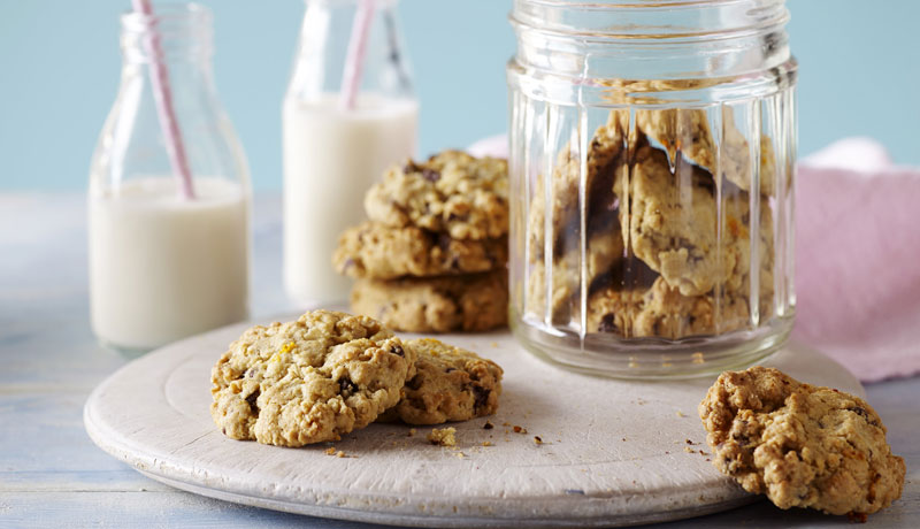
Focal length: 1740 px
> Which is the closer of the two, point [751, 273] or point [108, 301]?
point [751, 273]
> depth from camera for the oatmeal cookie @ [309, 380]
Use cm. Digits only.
59.4
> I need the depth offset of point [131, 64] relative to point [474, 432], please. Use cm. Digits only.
15.3
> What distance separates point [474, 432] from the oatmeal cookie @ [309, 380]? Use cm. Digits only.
6.2
